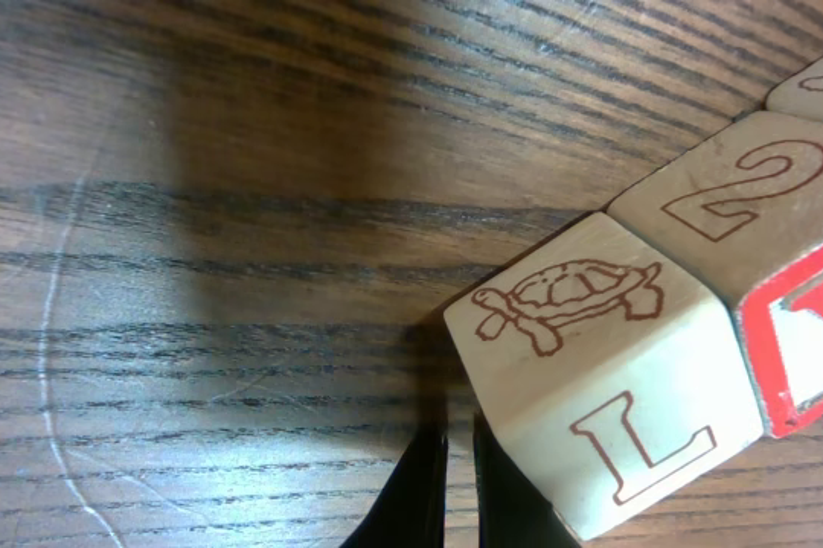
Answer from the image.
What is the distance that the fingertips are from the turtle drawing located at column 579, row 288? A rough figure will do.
roughly 44 millimeters

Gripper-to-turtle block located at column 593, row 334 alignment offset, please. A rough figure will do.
right: 18 millimeters, up: 37 millimeters

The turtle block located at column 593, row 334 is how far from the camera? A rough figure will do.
roughly 64 millimeters

